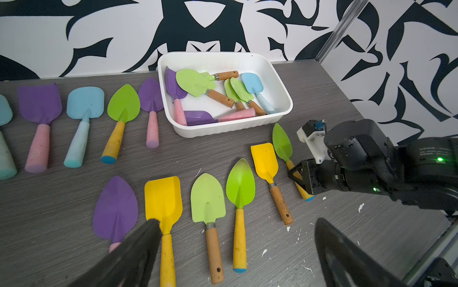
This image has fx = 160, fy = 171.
distance from camera to the pink handle at (153, 129) - 373 mm.
the yellow shovel at (163, 192) horizontal side vs hand - Left.
the pink handle at (153, 129) L-R distance from jaws - Left 187 mm.
